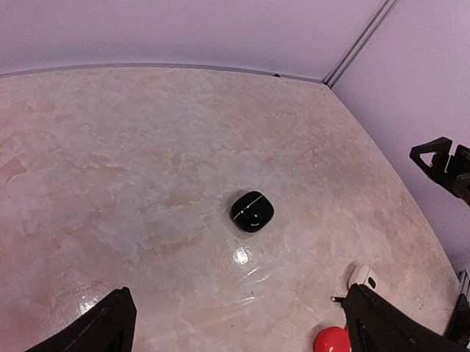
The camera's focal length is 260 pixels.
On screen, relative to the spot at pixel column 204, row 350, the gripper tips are higher.
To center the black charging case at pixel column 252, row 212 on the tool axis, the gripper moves 19 mm to the right and 83 mm down.
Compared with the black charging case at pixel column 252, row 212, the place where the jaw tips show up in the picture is lower.
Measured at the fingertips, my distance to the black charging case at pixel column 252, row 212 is 208 mm.
